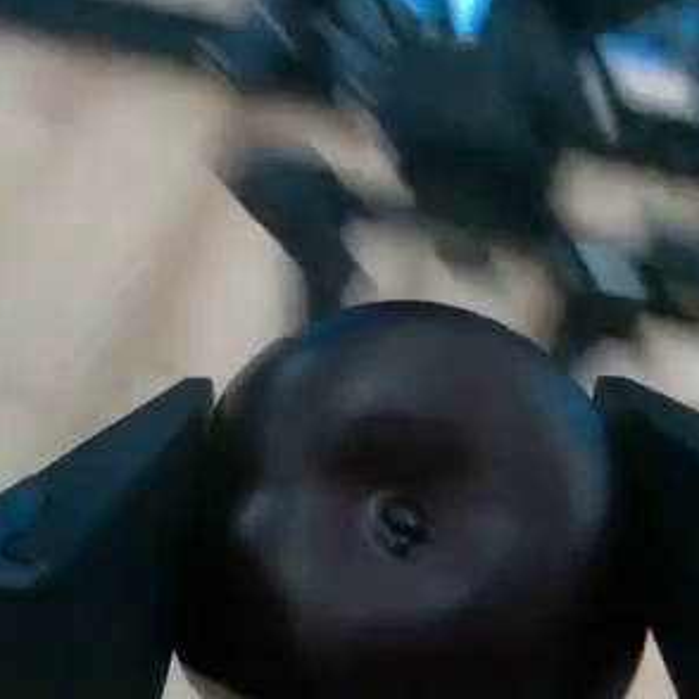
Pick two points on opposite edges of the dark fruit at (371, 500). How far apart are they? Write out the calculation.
Real size ≈ 4.6 cm
Opposite edges: (208, 500), (619, 500)
Size in the image = 619 - 208 = 411 px
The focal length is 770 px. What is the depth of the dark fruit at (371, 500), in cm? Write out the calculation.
Depth = focal length * real size / size in the image = 770 * 4.6 / 411 = 8.6 cm
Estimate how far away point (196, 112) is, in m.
0.55
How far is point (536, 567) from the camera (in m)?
0.08
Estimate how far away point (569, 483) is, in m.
0.08
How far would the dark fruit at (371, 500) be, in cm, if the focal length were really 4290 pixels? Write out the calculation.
Depth = focal length * real size / size in the image = 4290 * 4.6 / 411 = 48.0 cm
